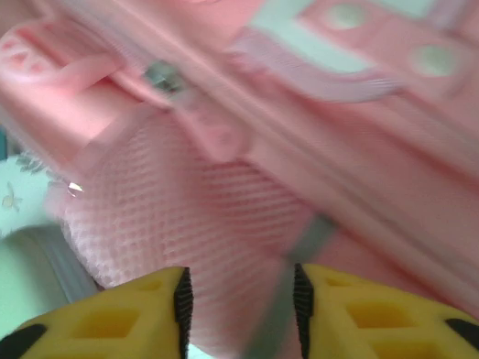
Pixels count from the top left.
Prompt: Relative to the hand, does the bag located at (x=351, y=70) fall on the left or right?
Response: right

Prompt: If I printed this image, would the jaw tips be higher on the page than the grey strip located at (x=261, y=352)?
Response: yes

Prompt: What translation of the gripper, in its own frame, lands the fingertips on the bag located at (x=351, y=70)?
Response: right: 0.036 metres / up: 0.045 metres / forward: 0.045 metres

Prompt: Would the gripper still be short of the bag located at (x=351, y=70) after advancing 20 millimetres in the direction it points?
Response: yes

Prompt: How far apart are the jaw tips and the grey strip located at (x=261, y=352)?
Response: 0.022 metres

